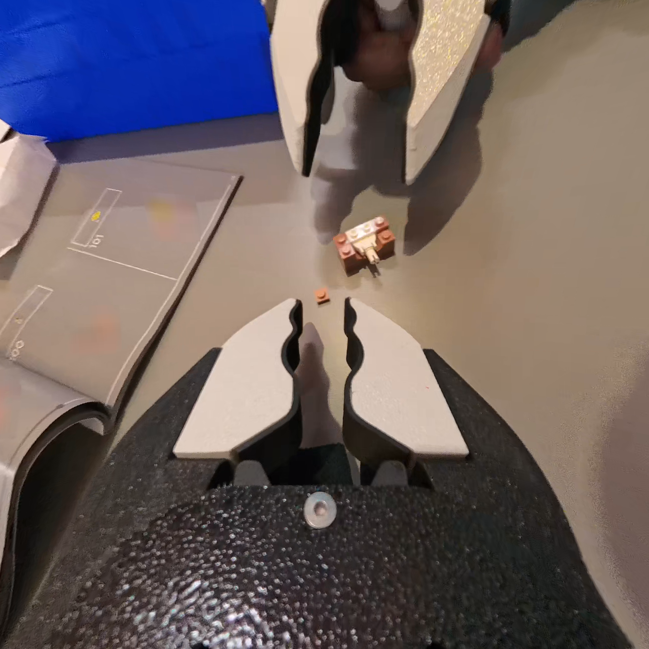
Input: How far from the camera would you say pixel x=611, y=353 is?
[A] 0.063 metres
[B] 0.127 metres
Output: B
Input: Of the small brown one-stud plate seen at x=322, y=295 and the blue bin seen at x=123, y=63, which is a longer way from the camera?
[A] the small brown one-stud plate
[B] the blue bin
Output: B
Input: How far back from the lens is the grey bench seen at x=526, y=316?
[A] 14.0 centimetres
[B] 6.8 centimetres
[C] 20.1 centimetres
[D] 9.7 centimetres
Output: A
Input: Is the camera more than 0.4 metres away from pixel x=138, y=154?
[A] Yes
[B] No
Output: B
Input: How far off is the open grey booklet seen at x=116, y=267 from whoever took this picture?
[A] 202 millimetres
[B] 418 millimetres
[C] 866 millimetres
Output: A
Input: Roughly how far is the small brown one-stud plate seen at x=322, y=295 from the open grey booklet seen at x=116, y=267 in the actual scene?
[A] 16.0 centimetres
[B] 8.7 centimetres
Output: A
